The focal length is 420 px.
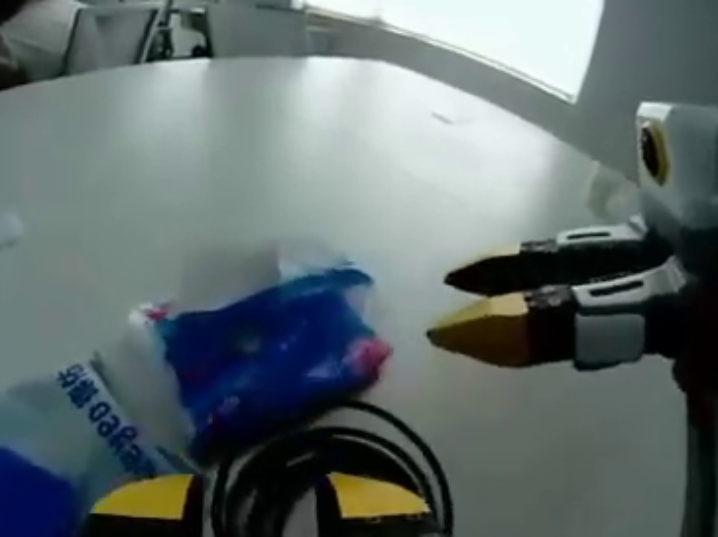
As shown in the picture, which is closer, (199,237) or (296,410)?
(296,410)

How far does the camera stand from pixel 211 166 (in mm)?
410

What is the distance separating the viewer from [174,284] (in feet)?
0.882

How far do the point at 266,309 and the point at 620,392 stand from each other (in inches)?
11.46

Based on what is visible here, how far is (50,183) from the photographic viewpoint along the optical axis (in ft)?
1.092

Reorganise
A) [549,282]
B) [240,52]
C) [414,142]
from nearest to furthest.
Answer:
1. [549,282]
2. [414,142]
3. [240,52]

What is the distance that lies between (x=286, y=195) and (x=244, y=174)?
57 millimetres

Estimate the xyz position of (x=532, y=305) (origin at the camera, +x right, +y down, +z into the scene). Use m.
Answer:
(0.067, 0.014, 0.151)

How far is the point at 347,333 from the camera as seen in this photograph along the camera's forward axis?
239mm

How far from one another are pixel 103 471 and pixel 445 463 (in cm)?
18.0

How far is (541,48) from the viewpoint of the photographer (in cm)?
164.4

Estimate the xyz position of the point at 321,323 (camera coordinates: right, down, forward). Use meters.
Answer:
(-0.021, 0.031, 0.232)

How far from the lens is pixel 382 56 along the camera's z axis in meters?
2.032

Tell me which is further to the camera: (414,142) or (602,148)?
(602,148)

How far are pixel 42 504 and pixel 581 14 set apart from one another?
220.3 cm

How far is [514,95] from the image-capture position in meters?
1.742

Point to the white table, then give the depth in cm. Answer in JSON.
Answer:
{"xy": [262, 158], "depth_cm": 44.8}

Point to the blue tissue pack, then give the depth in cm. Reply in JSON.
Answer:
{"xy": [262, 353], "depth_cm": 21.0}

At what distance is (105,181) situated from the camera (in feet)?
1.155
